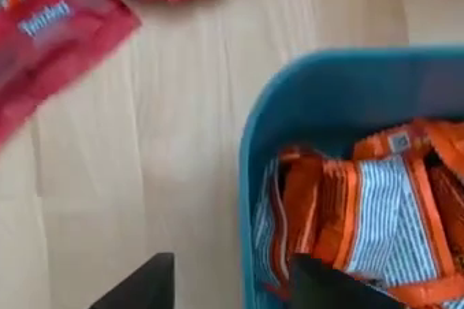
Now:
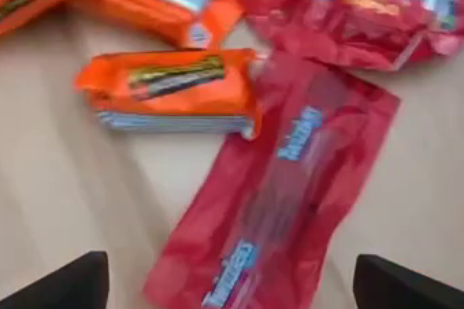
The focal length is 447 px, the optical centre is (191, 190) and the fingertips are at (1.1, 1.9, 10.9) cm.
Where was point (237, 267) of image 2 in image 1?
out of view
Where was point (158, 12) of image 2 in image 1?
out of view
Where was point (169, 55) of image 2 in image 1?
out of view
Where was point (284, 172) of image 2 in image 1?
[20, 41]
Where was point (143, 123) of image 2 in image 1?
out of view
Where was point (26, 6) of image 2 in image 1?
out of view
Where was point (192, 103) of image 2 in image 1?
out of view
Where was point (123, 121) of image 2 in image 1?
out of view
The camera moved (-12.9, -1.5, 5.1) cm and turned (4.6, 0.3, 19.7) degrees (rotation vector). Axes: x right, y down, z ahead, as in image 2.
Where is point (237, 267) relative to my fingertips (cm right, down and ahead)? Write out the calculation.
In image 1: out of view, so can't triangulate
Depth ≈ 15.2 cm
Right of the camera = (x - centre x) × depth / focal length = (237 - 191) × 15.2 / 447 = 1.6 cm
Down from the camera = (y - centre y) × depth / focal length = (267 - 190) × 15.2 / 447 = 2.6 cm
From the fingertips = (right, down, depth) - fingertips = (1.6, 2.6, 15.2) - (1.1, 1.9, 10.9) = (0.5, 0.7, 4.3) cm
Between the fingers? no
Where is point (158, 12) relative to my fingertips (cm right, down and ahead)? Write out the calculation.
In image 1: out of view, so can't triangulate
Depth ≈ 16.0 cm
Right of the camera = (x - centre x) × depth / focal length = (158 - 191) × 16.0 / 447 = -1.2 cm
Down from the camera = (y - centre y) × depth / focal length = (12 - 190) × 16.0 / 447 = -6.4 cm
From the fingertips = (right, down, depth) - fingertips = (-1.2, -6.4, 16.0) - (1.1, 1.9, 10.9) = (-2.3, -8.3, 5.1) cm
Between the fingers? no
